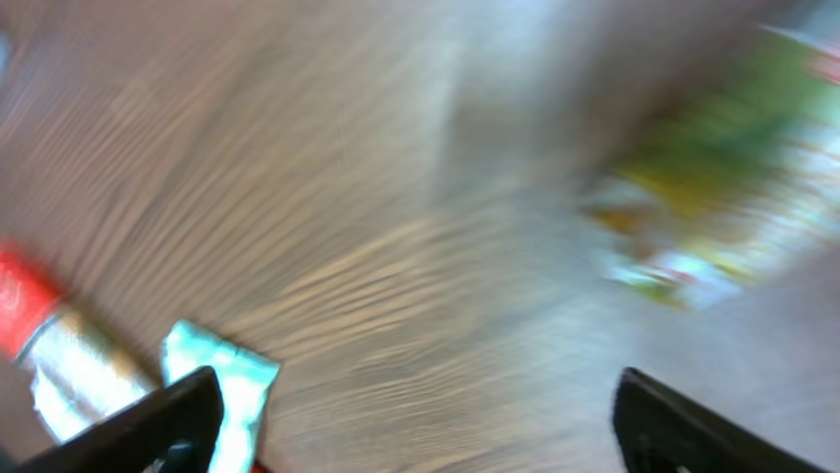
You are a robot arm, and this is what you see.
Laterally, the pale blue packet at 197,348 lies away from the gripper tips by sixteen centimetres to the left.
